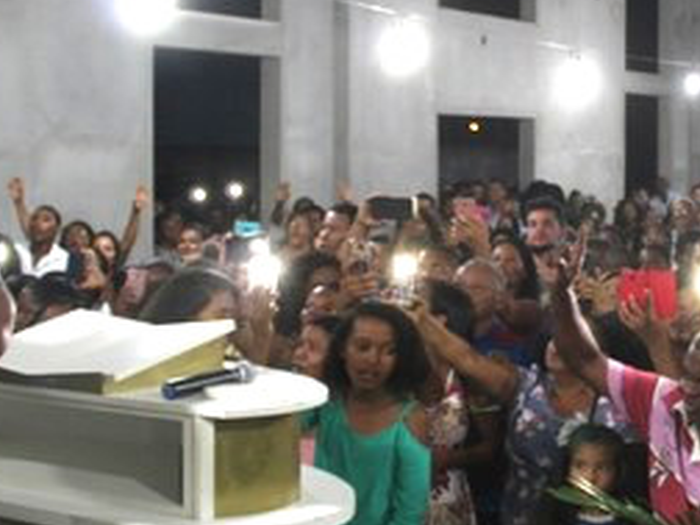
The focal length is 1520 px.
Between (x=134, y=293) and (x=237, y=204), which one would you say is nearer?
(x=134, y=293)

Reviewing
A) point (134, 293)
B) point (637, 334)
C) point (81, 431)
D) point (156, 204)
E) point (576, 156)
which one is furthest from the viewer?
point (576, 156)

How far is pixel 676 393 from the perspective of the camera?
3.80 metres

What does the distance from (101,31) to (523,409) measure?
21.0 ft

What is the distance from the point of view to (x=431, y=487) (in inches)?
166

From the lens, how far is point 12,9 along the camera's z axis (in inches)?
371

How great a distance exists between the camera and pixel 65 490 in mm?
3094

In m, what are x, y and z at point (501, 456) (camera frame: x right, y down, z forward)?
(0.43, 0.55, 4.34)

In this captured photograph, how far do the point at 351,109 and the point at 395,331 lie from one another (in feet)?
27.2

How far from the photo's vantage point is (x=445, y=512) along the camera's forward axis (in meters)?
4.21

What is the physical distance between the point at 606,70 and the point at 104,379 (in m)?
14.0

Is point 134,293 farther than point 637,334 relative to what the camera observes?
Yes

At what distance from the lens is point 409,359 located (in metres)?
3.94

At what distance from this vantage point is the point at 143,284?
716 centimetres

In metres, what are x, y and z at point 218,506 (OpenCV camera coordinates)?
(-0.24, 0.46, 2.89)

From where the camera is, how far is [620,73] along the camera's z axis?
657 inches

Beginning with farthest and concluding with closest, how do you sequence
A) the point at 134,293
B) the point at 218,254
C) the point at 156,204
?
the point at 156,204, the point at 218,254, the point at 134,293

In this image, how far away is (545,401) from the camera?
4219 millimetres

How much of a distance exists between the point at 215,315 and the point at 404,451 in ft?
3.55

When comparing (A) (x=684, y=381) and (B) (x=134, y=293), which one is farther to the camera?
(B) (x=134, y=293)

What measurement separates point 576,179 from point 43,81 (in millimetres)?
7513

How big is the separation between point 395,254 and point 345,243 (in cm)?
97

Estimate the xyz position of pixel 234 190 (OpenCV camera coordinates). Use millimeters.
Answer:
(-872, -553, 11799)
